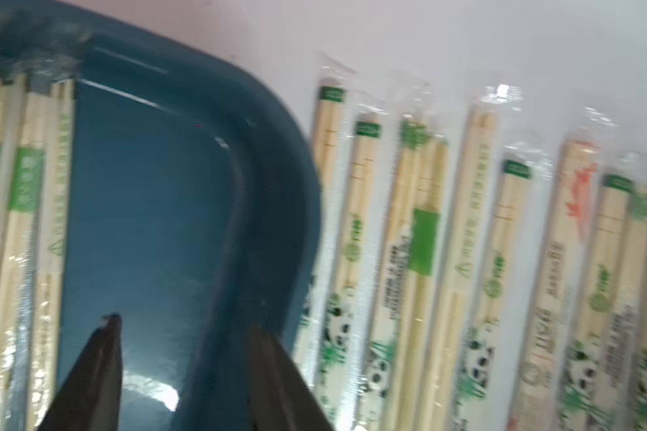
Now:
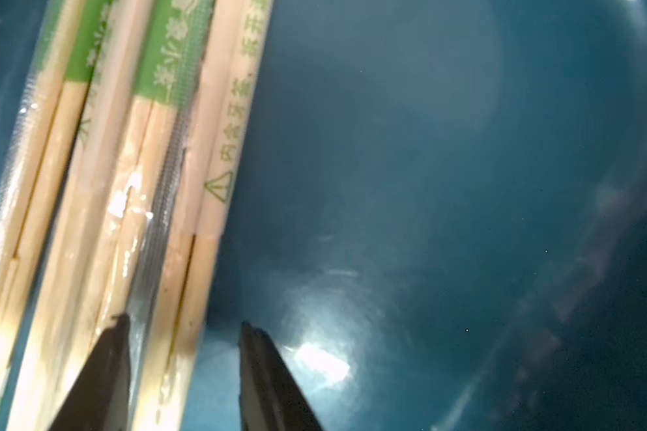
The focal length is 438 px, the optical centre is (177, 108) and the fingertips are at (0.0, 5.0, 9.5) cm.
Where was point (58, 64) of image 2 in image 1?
out of view
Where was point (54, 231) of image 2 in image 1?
out of view
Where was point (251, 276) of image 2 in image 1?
[80, 291]
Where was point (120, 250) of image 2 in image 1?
[12, 283]
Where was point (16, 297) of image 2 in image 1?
out of view
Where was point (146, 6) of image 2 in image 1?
[11, 168]
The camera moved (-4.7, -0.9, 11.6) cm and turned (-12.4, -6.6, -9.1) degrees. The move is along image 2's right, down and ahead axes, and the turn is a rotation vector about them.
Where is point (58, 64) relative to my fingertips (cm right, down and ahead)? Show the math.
Same point in image 1: out of view, so can't triangulate
Estimated depth ≈ 9.3 cm
Right of the camera = (x - centre x) * depth / focal length = (58 - 177) * 9.3 / 438 = -2.5 cm
Down from the camera = (y - centre y) * depth / focal length = (64 - 108) * 9.3 / 438 = -0.9 cm
Offset = (right, down, depth) - fingertips = (-2.5, -0.9, 9.3) - (0.0, 5.0, 9.5) = (-2.5, -5.9, -0.2) cm
If I closed now, would that point be between the fingertips? no
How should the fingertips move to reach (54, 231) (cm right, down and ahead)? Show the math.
Same point in image 1: out of view, so can't triangulate
Estimated depth ≈ 9.9 cm
Right of the camera ≈ -2.8 cm
Down from the camera ≈ 2.6 cm
Offset = (right, down, depth) - fingertips = (-2.8, 2.6, 9.9) - (0.0, 5.0, 9.5) = (-2.8, -2.4, 0.4) cm
If I closed now, would that point be between the fingertips? no
